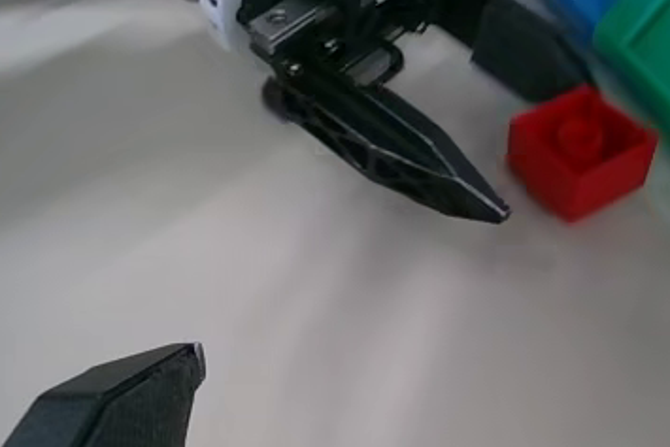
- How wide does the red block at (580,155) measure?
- 0.04 m
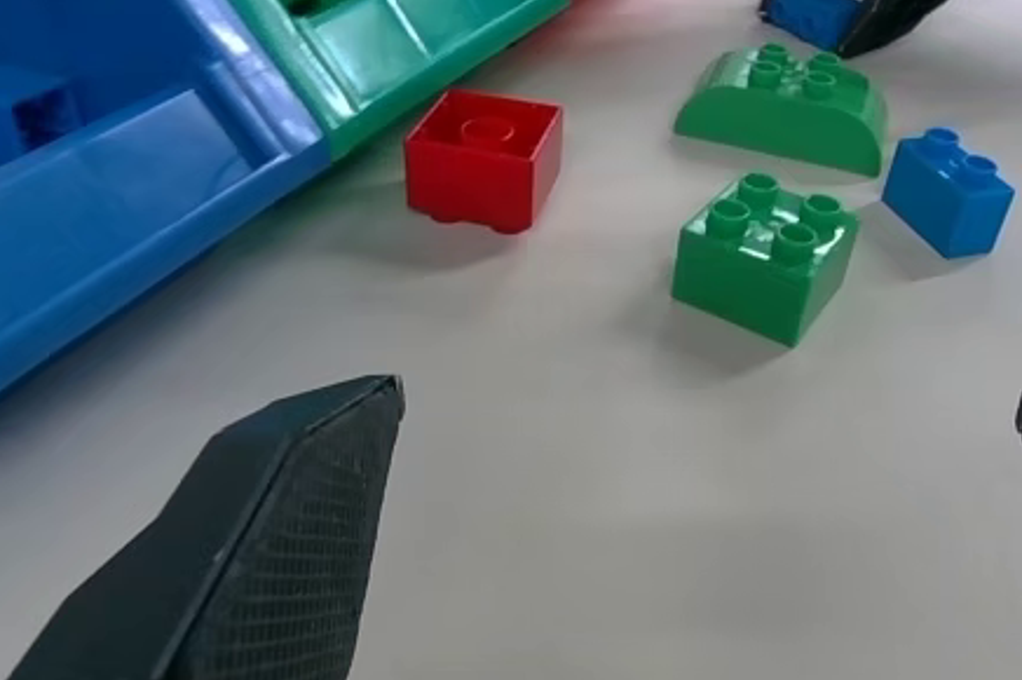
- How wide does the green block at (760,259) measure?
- 0.04 m
